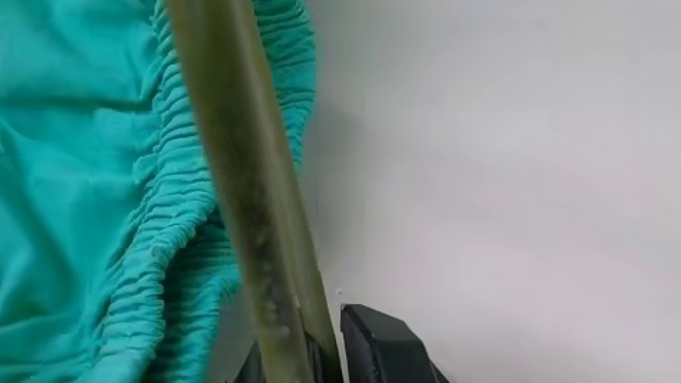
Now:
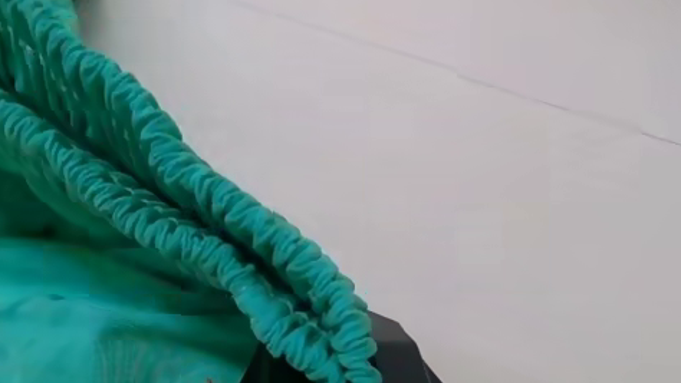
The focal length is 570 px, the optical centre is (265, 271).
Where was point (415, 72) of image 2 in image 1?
out of view
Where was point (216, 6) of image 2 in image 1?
out of view
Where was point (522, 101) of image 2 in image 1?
out of view
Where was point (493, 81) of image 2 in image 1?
out of view
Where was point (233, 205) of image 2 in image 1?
moved
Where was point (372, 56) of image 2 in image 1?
out of view
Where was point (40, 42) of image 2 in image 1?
out of view
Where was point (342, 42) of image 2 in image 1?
out of view
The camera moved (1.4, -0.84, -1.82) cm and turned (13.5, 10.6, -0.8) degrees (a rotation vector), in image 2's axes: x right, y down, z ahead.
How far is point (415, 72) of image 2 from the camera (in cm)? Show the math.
In image 1: out of view, so can't triangulate
Depth by eye ≈ 26.0 cm
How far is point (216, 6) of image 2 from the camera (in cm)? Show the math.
In image 1: out of view, so can't triangulate
Depth by eye ≈ 28.3 cm
